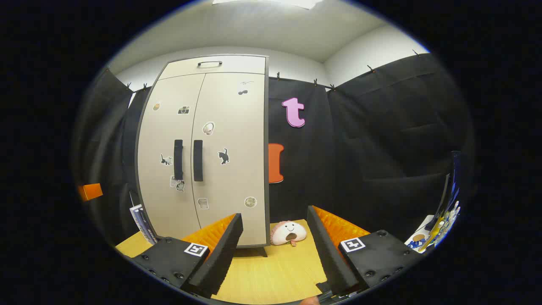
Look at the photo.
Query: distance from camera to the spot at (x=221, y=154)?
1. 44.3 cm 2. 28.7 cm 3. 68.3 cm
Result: 1. 44.3 cm
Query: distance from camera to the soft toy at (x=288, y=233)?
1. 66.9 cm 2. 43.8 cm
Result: 1. 66.9 cm
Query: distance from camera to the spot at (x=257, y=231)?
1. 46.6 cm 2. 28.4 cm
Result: 1. 46.6 cm
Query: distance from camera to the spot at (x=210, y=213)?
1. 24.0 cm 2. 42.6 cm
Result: 2. 42.6 cm
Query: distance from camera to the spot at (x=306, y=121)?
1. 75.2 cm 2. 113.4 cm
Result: 2. 113.4 cm
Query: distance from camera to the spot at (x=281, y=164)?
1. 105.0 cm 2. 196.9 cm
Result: 1. 105.0 cm
